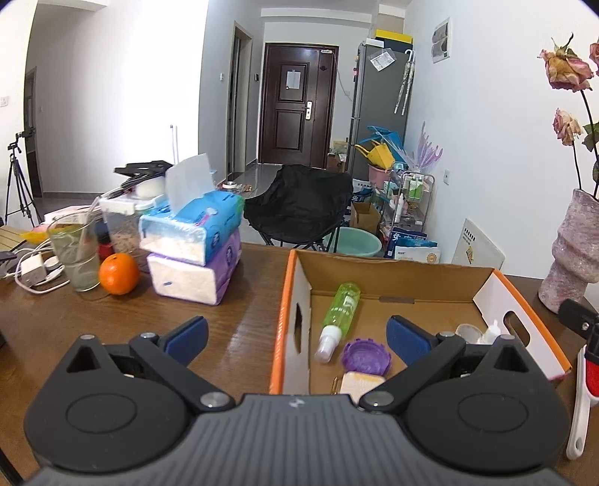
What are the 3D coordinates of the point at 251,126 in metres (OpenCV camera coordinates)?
(-0.716, -1.863, 3.935)

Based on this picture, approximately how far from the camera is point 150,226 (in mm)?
320

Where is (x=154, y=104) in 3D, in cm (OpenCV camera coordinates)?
(-139.6, -141.4, 219.6)

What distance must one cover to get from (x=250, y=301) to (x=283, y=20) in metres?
4.737

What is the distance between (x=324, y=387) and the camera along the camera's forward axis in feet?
0.863

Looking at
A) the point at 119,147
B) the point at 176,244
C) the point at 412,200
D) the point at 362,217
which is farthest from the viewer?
the point at 119,147

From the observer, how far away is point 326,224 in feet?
4.844

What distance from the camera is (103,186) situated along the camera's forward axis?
8.735ft

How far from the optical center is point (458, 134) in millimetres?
1421

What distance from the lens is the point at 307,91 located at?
156.14 inches

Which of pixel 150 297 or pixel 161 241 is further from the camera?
pixel 150 297

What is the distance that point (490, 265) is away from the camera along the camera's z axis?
1021mm

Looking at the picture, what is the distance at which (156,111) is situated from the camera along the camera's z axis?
2232 mm

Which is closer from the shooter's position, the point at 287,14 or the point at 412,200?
the point at 412,200

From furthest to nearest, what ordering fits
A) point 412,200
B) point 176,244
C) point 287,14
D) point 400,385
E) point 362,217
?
point 287,14, point 362,217, point 412,200, point 176,244, point 400,385

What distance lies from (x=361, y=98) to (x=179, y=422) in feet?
9.762

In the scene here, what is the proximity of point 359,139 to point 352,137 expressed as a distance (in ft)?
0.285

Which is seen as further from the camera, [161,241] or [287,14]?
[287,14]

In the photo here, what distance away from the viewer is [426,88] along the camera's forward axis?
193.3cm

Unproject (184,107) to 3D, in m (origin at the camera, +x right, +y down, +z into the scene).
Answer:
(-1.065, -1.322, 2.220)

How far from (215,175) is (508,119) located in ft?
8.859

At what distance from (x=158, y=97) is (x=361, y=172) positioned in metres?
2.202

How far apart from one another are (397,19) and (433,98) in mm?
1755
